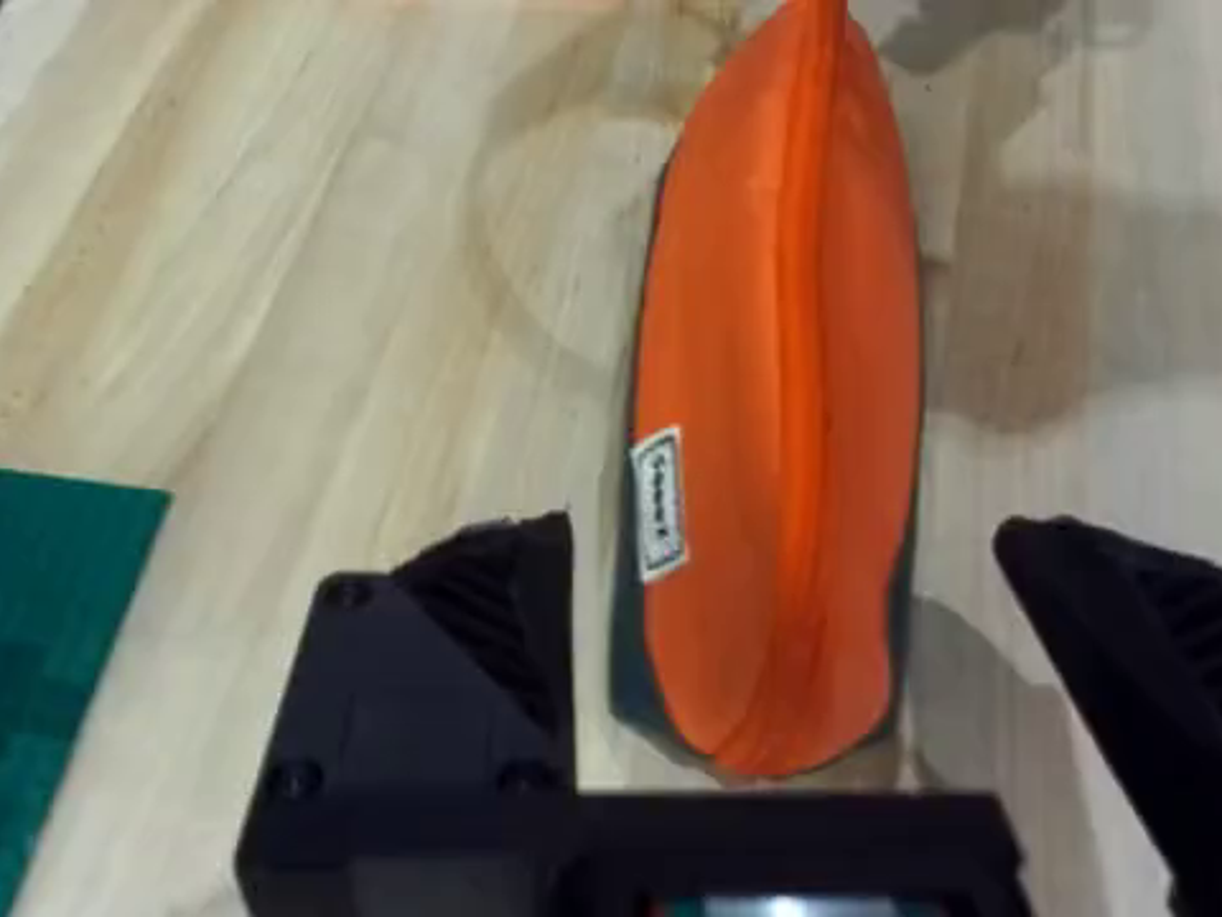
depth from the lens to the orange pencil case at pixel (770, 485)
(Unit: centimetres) From the lens, the orange pencil case at pixel (770, 485) is about 18.9 centimeters away.
